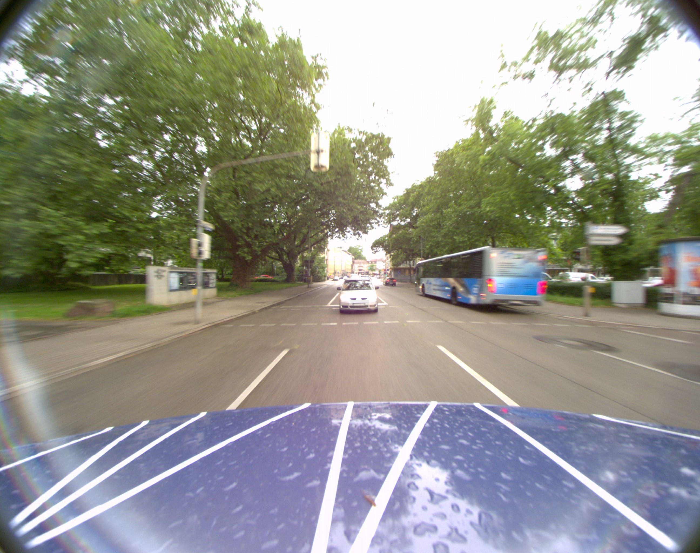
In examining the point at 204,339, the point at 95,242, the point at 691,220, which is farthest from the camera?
the point at 691,220

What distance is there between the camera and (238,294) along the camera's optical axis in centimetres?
1788

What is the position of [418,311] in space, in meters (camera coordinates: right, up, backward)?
(3.17, -1.50, -11.57)

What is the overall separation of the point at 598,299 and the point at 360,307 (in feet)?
50.6

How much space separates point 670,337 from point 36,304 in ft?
85.2

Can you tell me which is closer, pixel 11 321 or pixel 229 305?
pixel 11 321

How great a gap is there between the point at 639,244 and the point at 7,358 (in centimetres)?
2318

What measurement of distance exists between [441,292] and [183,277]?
14751 millimetres

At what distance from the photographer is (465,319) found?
9.55 m

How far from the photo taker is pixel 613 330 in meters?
8.23

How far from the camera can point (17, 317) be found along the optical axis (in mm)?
8763

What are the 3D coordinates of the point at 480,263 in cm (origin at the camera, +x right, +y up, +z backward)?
(574, 69, -1098)

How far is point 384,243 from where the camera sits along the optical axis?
50268 mm

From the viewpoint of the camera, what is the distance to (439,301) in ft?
55.5

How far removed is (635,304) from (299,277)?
174ft

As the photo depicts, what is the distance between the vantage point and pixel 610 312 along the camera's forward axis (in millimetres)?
11702

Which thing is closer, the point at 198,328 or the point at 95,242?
the point at 198,328

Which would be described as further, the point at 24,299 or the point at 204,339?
the point at 24,299

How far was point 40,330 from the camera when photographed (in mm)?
7311

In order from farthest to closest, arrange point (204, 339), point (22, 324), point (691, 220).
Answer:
point (691, 220) → point (22, 324) → point (204, 339)

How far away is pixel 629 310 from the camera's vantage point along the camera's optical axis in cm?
1238

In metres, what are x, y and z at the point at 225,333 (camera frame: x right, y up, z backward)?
(-3.96, -1.72, -7.75)

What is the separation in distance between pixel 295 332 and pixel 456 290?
9.66m
